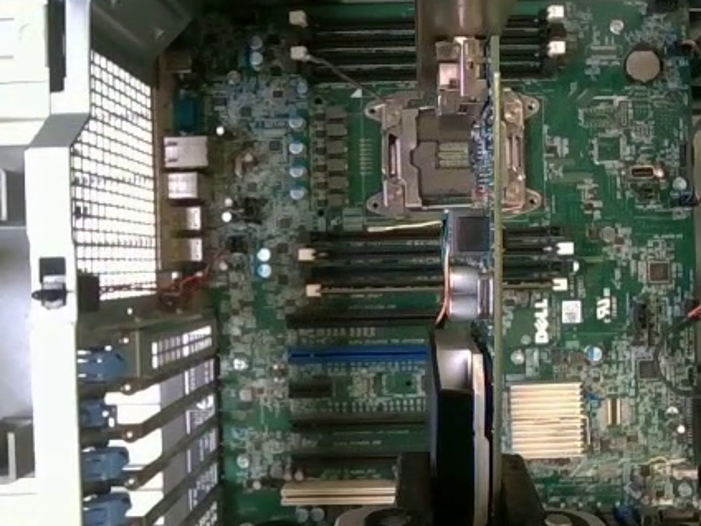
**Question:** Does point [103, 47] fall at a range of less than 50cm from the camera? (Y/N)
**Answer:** Y

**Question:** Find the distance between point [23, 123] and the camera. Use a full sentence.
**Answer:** The z-distance from the camera to point [23, 123] is 42.7cm.

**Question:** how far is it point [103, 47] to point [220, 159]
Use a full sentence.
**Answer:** Point [103, 47] and point [220, 159] sit about 11.7cm from each other.

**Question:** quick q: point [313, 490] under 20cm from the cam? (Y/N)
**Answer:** N

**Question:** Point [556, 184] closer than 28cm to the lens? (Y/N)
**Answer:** N

